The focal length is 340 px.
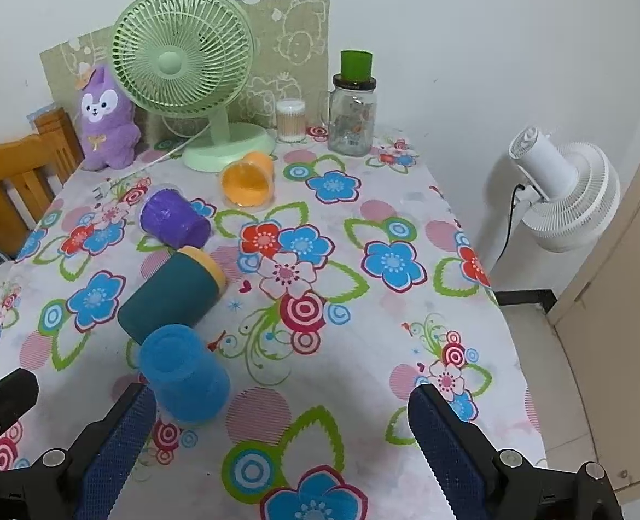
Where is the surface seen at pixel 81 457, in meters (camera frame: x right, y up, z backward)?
(-0.058, -0.048, -0.057)

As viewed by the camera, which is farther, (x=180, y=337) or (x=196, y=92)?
(x=196, y=92)

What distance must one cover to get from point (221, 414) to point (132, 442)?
211 mm

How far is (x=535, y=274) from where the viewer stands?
1167 millimetres

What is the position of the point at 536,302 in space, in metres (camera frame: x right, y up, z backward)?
(0.986, -0.162, -1.289)

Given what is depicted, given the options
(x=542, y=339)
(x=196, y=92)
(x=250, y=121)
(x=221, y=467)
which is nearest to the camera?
(x=221, y=467)

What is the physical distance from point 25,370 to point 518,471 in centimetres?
18.7

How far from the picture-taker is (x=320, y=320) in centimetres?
34.7

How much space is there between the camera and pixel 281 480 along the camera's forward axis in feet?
0.77

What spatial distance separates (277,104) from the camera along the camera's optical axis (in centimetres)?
59.0

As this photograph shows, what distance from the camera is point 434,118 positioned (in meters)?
0.70

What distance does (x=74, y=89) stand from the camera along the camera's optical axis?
1.695 ft

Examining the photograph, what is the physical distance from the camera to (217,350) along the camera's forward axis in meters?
0.32

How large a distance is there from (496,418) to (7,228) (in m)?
1.21

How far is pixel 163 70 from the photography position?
0.37 meters

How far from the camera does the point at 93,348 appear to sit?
30.6cm

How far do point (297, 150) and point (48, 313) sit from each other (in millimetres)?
492

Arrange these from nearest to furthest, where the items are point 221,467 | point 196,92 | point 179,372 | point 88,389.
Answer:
point 179,372
point 221,467
point 88,389
point 196,92

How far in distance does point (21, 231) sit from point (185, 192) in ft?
2.28

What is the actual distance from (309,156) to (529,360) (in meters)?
1.14

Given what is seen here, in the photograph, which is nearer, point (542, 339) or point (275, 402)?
point (275, 402)

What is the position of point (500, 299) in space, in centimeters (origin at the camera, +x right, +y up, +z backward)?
(75.8, -14.4, -125.6)
